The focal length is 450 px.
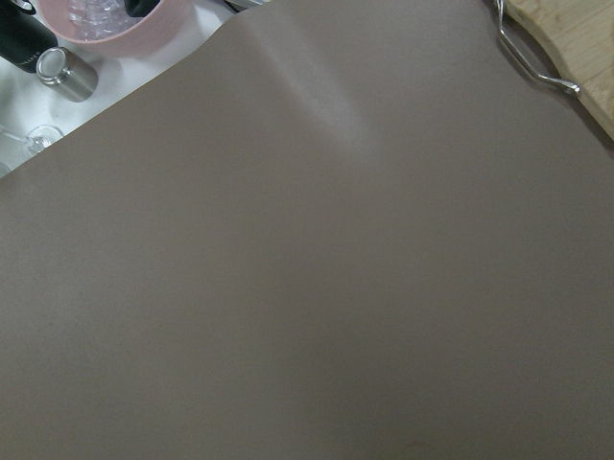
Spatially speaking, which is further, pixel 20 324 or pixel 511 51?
pixel 20 324

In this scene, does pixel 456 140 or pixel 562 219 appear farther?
pixel 456 140

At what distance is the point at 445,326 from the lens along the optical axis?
36.8cm

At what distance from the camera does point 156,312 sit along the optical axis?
424 millimetres

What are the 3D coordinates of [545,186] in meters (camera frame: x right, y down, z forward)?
(0.197, -0.038, 0.369)

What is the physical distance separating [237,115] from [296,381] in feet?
0.85

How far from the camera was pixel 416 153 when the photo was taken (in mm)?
396

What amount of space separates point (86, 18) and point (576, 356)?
64.0cm

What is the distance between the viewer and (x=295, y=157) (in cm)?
42.0

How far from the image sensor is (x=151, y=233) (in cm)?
43.9

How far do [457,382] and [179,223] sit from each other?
0.941 ft

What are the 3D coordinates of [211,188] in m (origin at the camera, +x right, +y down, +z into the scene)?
(-0.093, -0.043, 0.433)

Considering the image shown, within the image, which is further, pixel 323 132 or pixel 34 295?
pixel 34 295

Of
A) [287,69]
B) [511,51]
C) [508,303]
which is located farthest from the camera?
[287,69]

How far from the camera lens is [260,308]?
0.40m

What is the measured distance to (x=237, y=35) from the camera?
0.45 m

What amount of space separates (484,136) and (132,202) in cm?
33.8

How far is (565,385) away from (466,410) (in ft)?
0.25

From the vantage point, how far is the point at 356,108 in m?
0.41

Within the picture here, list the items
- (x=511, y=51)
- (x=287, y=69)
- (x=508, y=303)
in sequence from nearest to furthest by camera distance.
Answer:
(x=508, y=303), (x=511, y=51), (x=287, y=69)

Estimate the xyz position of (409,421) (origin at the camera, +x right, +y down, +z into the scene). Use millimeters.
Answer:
(82, 153, 362)

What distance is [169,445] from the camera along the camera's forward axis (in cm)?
40.1

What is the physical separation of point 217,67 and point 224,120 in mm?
57
